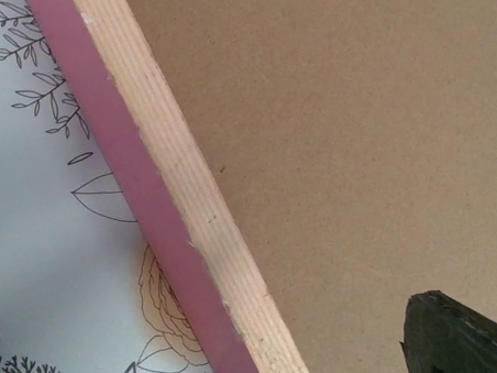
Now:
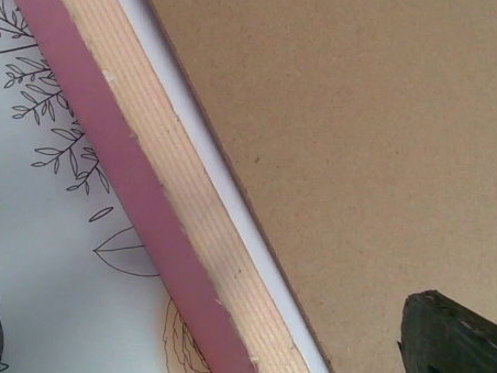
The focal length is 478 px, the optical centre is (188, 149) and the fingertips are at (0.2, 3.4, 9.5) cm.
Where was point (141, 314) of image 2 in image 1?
[118, 259]
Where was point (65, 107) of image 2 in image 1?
[47, 53]
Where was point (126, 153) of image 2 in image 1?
[105, 99]
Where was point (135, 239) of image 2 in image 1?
[114, 185]
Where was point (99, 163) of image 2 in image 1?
[80, 109]
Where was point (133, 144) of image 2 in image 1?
[110, 87]
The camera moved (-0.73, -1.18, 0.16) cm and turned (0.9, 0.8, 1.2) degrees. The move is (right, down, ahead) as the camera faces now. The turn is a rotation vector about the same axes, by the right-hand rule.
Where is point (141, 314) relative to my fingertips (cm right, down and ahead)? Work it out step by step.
Same point in image 1: (118, 259)
Lens distortion: small
Without the rotation = (118, 259) rotated by (-0.9, -0.8, -1.2) degrees = (113, 269)
Parallax in y = 269 - 314 = -45 px
Pixels from centre = 269 - 149 = 120 px
Depth = (focal length × move down - pixels from centre × move ahead) / parallax = (478 × (-1.18) - 120 × 0.16) / (-45) = (-564.04 - 19.2) / (-45) = -583.24 / (-45) = 13.0 cm
Right of the camera = (x - centre x) × depth / focal length = (141 - 188) × 13.0 / 478 = -1.3 cm
Down from the camera = (y - centre y) × depth / focal length = (314 - 149) × 13.0 / 478 = 4.5 cm
From the fingertips = (right, down, depth) - fingertips = (-1.3, 4.5, 13.0) - (0.2, 3.4, 9.5) = (-1.5, 1.1, 3.5) cm
If I closed now, would that point be between the fingertips? no
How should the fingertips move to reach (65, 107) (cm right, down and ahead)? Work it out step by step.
Same point in image 1: (47, 53)
Lens distortion: small
Without the rotation = (47, 53) rotated by (-0.9, -0.8, -1.2) degrees = (38, 63)
Parallax in y = 63 - 107 = -44 px
Pixels from centre = 63 - 149 = -86 px
Depth = (focal length × move down - pixels from centre × move ahead) / parallax = (478 × (-1.18) - (-86) × 0.16) / (-44) = (-564.04 - (-13.76)) / (-44) = -550.28 / (-44) = 12.5 cm
Right of the camera = (x - centre x) × depth / focal length = (65 - 188) × 12.5 / 478 = -3.2 cm
Down from the camera = (y - centre y) × depth / focal length = (107 - 149) × 12.5 / 478 = -1.1 cm
From the fingertips = (right, down, depth) - fingertips = (-3.2, -1.1, 12.5) - (0.2, 3.4, 9.5) = (-3.4, -4.5, 3.0) cm
If I closed now, would that point be between the fingertips? no
